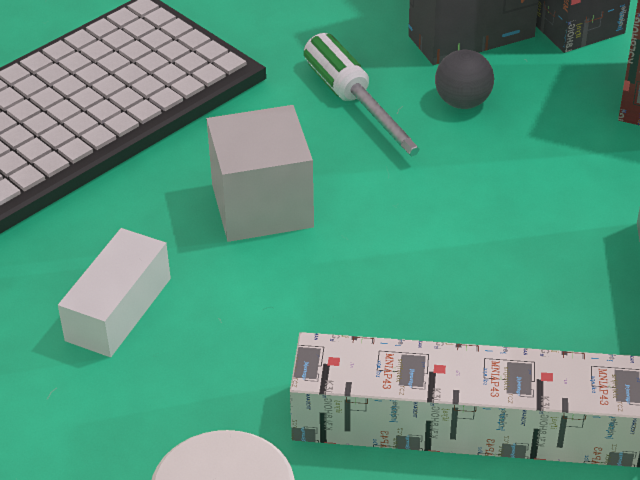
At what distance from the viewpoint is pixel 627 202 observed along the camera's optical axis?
0.922 m

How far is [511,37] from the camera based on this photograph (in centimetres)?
104.1

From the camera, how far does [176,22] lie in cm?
104.1

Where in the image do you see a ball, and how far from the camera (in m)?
(464, 79), 0.964 m

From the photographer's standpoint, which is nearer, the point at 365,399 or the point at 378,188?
the point at 365,399

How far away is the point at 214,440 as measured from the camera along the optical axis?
66.5 centimetres

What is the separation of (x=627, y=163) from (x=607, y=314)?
0.455 feet

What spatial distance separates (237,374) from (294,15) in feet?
1.151

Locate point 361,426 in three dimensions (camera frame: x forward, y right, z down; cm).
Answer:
(77.1, 2.2, 9.9)

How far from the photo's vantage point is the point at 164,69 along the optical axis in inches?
39.41

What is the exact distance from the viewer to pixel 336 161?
0.954 m

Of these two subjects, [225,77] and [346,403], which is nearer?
[346,403]

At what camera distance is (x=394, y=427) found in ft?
2.523

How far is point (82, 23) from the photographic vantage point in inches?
42.17

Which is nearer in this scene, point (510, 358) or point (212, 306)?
point (510, 358)

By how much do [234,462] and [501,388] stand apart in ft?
0.553

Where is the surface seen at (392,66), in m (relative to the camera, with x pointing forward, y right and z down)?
(1.028, 0.051, -0.122)

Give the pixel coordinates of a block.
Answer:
[114, 292]

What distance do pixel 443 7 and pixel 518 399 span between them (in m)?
0.344
